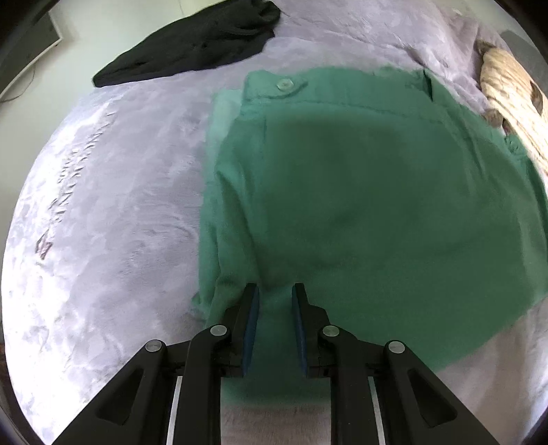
**For this image, determine the depth of the spot at (x=237, y=70). Give it in m. Number only.**
0.270

**What distance is there between the spot at (x=319, y=234) and the spot at (x=122, y=360)? Give it in m. Number only.**
0.189

**Give the depth of the spot at (x=407, y=307) relative to the camera. Give it in m. Number only.**
0.122

**If I drew a straight line from the spot at (x=407, y=307) to the spot at (x=257, y=95), how long would it be? Give it in m. Number only.**
0.222

**Work out how far the spot at (x=319, y=234) is from the camera's viewpoint. Give it in m. Number only.**
0.141

**What's the distance to the spot at (x=257, y=95) from the camera position? Give it in m. Number only.**
0.180

**What is the distance between the camera and the spot at (x=122, y=360)? Give it in m. Number only.**
0.114

**Give me the depth of the spot at (x=240, y=278). Give it in m. Number only.**
0.130

